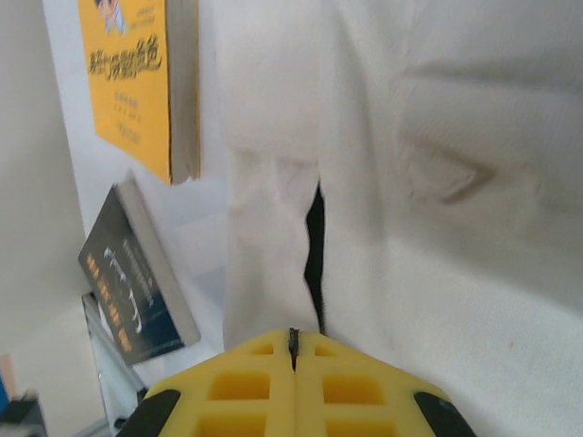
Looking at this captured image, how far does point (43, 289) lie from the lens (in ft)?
1.774

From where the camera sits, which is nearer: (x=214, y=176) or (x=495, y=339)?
(x=495, y=339)

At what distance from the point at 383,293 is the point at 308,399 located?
6.4cm

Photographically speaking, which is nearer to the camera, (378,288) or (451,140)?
(451,140)

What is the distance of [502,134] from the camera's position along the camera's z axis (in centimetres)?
7.8

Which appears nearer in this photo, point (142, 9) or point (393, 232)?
point (393, 232)

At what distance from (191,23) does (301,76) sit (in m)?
0.103

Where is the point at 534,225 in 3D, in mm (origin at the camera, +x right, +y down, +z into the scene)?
(54, 1, 81)

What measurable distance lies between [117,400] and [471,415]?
0.629 meters

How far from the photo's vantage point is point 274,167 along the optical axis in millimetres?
145

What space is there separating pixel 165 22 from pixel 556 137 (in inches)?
7.19

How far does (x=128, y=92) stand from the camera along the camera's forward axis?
0.790 ft

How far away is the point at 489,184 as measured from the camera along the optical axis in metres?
0.085

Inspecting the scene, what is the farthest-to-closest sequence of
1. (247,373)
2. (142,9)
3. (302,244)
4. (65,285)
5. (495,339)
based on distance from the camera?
(65,285)
(142,9)
(302,244)
(495,339)
(247,373)

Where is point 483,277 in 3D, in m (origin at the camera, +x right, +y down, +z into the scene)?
(0.051, 0.016, 0.098)

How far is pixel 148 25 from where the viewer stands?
0.199 meters

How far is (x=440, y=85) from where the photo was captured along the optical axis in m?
0.085

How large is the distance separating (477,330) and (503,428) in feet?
0.094

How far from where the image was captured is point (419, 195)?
10.1 cm

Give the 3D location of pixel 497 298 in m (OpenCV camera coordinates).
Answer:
(0.054, 0.021, 0.096)

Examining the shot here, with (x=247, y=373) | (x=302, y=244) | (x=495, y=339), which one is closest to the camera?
(x=247, y=373)

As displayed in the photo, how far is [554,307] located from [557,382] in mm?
20

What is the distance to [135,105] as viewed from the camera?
23.6cm
